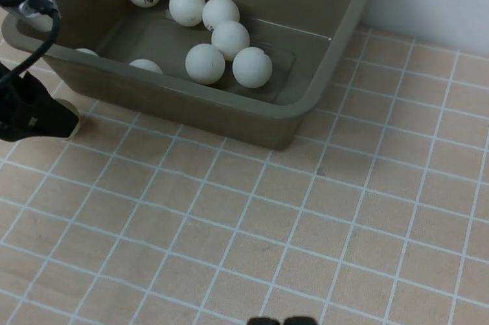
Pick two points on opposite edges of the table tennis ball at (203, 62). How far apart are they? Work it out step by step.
Physical size ≈ 4.0 cm
Edge pixels: (190, 49), (219, 78)
Size in the image = √((219 - 190)² + (78 - 49)²) = 41 px
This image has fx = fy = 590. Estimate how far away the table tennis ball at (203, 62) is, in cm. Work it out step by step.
Depth = focal length × physical size / size in the image = 590 × 4.0 / 41 = 57.6 cm
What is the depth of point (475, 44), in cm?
62.0
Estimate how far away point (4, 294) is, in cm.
49.2
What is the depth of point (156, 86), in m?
0.494
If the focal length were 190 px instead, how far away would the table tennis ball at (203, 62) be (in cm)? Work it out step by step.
Depth = focal length × physical size / size in the image = 190 × 4.0 / 41 = 18.5 cm
